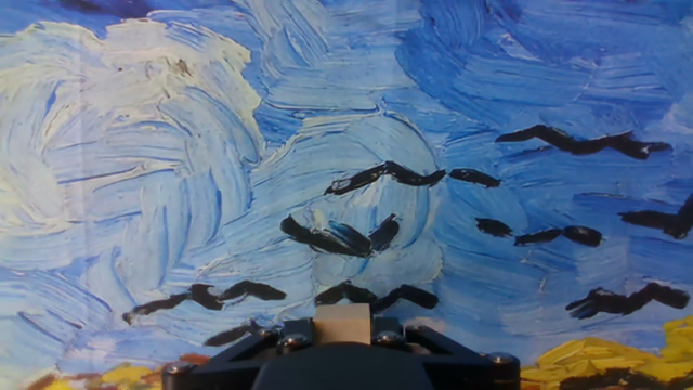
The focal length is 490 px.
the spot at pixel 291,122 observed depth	29.2 cm
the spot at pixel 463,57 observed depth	28.5 cm
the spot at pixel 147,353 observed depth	30.2 cm
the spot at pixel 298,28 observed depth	28.9 cm
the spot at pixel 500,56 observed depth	28.4 cm
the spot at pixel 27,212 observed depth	30.1 cm
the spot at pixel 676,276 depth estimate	28.7 cm
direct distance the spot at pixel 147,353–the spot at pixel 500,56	27.7 cm
